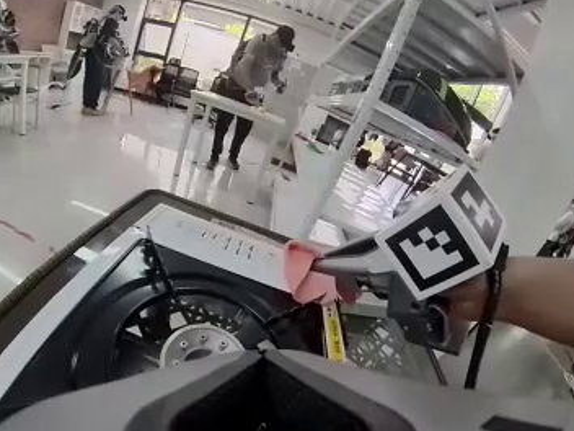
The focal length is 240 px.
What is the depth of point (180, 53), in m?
4.070
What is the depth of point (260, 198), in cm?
242.1
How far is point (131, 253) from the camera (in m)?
0.229
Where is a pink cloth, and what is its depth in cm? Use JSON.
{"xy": [312, 288], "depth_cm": 27.2}
